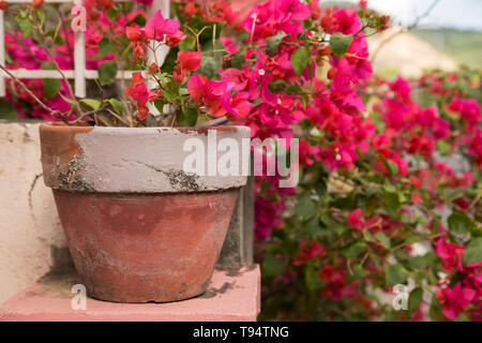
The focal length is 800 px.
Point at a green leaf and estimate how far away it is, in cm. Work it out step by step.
Position in the image: (300, 60)
Opposite edges: (298, 75), (303, 47)
Apparent size = √((303 − 298)² + (75 − 47)²) = 28 px
Real size ≈ 4.4 cm
Distance from the camera = focal length × real size / apparent size = 800 × 4.4 / 28 = 125.7 cm
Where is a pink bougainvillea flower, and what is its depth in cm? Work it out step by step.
Position in the image: (140, 94)
Opposite edges: (136, 72), (145, 118)
Apparent size = √((145 − 136)² + (118 − 72)²) = 47 px
Real size ≈ 6.6 cm
Distance from the camera = focal length × real size / apparent size = 800 × 6.6 / 47 = 112.3 cm
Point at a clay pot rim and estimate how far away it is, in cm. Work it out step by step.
Position in the image: (132, 130)
Opposite edges: (40, 128), (247, 128)
Apparent size = 247 − 40 = 207 px
Real size ≈ 30.6 cm
Distance from the camera = focal length × real size / apparent size = 800 × 30.6 / 207 = 118.3 cm
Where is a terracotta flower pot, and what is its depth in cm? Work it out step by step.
Position in the image: (138, 209)
Opposite edges: (44, 123), (209, 276)
Apparent size = √((209 − 44)² + (276 − 123)²) = 225 px
Real size ≈ 32.2 cm
Distance from the camera = focal length × real size / apparent size = 800 × 32.2 / 225 = 114.5 cm
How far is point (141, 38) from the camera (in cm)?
111.5
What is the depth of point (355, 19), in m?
1.28
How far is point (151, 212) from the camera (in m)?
1.14
